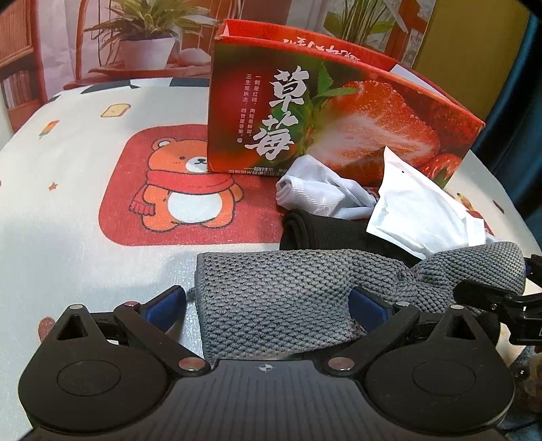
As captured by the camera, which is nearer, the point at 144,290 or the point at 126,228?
the point at 144,290

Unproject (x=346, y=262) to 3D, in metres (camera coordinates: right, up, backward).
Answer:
(0.047, -0.020, -0.144)

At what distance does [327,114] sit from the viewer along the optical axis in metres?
0.20

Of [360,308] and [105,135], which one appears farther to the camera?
[105,135]

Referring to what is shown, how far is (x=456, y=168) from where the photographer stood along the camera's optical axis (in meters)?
0.25

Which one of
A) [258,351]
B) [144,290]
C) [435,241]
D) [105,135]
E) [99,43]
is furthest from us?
[99,43]

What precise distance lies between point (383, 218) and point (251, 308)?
0.420ft

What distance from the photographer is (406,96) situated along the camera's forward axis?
181mm

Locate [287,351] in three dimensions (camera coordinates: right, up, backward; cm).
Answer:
(1.1, -6.3, -12.0)

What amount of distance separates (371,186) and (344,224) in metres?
0.12

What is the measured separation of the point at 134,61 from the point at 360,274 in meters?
0.67

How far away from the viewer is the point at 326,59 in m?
0.16

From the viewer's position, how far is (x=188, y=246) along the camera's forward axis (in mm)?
183

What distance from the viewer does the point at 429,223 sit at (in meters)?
0.19

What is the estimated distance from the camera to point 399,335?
0.233 feet

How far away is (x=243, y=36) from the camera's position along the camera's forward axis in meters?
0.30

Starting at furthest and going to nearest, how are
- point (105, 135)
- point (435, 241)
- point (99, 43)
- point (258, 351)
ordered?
point (99, 43) > point (105, 135) > point (435, 241) > point (258, 351)

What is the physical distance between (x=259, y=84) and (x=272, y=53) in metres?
0.03

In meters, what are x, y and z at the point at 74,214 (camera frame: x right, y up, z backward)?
(-0.170, 0.012, -0.178)

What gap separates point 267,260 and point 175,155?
171 mm

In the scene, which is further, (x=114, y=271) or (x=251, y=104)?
(x=251, y=104)

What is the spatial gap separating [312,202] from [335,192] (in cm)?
2.6

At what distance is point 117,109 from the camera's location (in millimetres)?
303
